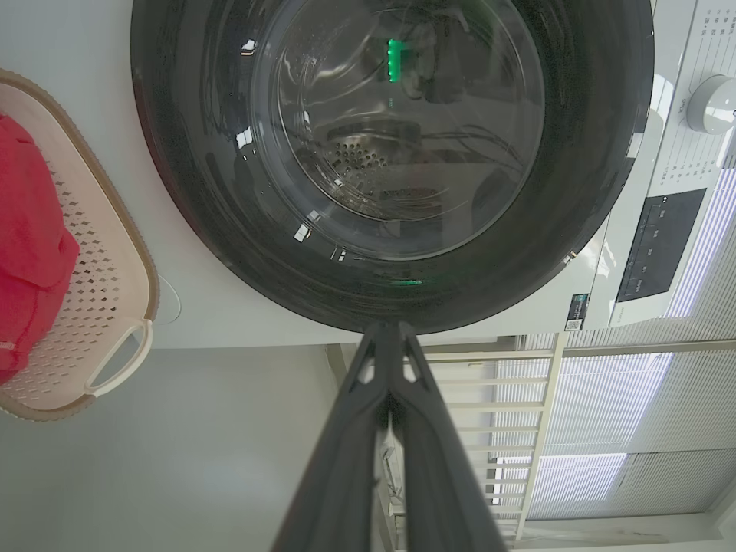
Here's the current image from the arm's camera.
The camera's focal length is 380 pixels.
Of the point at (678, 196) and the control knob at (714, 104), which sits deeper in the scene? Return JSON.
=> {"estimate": "point at (678, 196)"}
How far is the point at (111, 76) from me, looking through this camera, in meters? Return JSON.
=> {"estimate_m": 0.426}
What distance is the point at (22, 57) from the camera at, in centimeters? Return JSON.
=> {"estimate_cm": 43.9}
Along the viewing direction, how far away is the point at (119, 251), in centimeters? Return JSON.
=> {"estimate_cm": 48.2}
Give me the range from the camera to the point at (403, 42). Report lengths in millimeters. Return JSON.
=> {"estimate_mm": 379}
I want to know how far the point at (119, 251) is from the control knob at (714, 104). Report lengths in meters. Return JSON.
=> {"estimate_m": 0.676}
